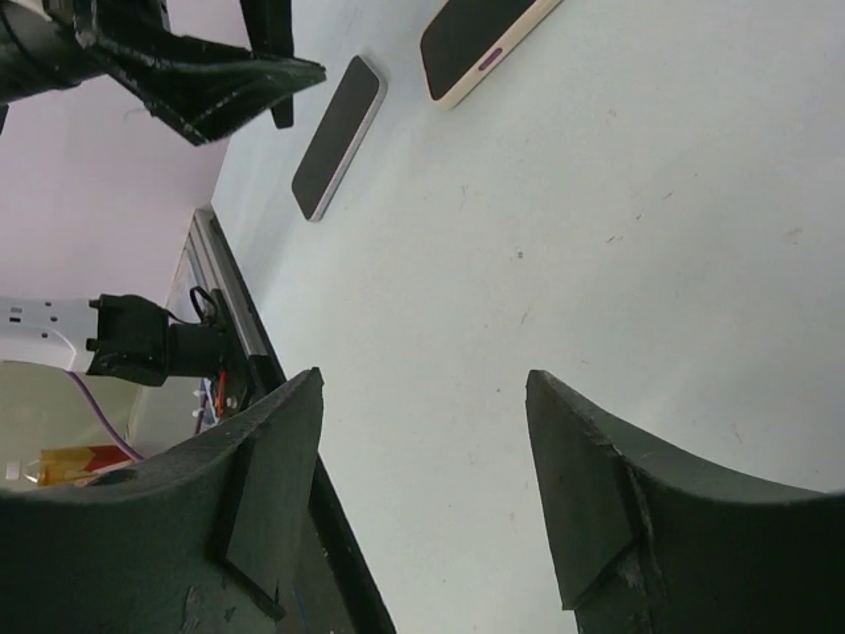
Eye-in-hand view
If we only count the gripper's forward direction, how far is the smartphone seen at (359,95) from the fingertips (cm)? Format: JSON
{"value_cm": 35.1}

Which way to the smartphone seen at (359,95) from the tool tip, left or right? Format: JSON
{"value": "left"}

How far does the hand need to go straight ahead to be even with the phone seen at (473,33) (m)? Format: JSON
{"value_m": 0.271}

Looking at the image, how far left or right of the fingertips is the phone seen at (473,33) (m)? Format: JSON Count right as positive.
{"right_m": 0.030}

